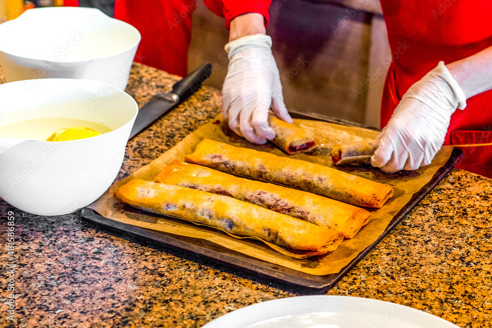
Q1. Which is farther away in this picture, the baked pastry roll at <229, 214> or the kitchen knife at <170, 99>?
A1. the kitchen knife

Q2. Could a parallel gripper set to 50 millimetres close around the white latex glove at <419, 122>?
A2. no

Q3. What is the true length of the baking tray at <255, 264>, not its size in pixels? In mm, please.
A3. 441 millimetres

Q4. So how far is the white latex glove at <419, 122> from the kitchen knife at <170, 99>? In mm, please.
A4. 397 millimetres

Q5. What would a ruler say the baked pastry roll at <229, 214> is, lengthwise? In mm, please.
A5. 285 millimetres

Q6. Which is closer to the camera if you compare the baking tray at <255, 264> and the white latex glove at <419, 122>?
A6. the baking tray

